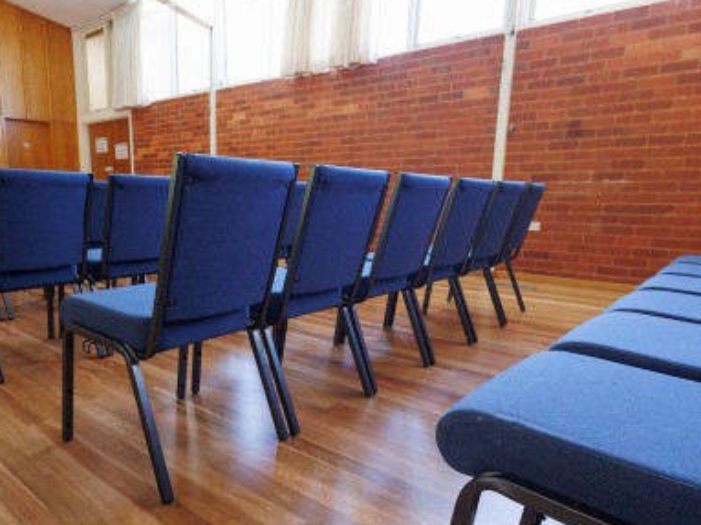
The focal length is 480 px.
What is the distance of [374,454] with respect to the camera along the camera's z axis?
1.39m

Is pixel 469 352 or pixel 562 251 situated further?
pixel 562 251

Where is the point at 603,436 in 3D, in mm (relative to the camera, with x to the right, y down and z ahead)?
(301, 214, 629)

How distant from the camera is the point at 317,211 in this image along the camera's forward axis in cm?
145

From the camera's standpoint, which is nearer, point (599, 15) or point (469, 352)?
point (469, 352)

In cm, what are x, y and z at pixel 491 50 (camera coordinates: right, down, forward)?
(113, -175, 439)

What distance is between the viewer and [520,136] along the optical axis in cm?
432

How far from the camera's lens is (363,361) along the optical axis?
180cm

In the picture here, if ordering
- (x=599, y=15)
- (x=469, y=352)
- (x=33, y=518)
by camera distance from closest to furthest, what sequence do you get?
(x=33, y=518)
(x=469, y=352)
(x=599, y=15)

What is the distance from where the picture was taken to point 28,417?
4.63 feet

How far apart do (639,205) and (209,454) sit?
372 centimetres

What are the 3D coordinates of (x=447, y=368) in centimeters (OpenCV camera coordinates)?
(40, 47, 216)

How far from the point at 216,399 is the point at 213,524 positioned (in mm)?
691

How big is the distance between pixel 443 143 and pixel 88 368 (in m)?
3.70

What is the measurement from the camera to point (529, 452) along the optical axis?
2.06ft

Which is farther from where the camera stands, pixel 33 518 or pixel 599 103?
pixel 599 103

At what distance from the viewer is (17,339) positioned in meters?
2.19

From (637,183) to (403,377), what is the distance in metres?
2.84

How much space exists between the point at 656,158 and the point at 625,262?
2.49 ft

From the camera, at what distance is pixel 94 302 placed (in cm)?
119

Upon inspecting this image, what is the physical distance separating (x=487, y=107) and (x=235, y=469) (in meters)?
3.97

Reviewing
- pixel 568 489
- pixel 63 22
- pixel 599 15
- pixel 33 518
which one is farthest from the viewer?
pixel 63 22

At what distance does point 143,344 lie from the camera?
1.08 metres
